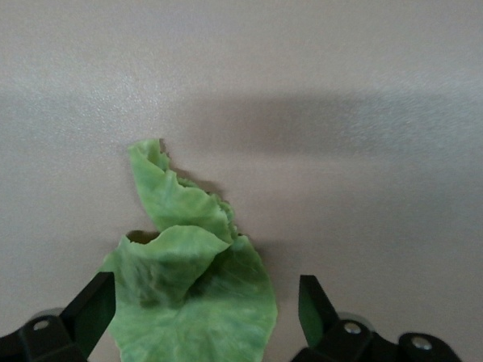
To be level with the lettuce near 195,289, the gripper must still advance 7 mm.
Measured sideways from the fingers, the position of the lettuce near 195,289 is 7 mm left.
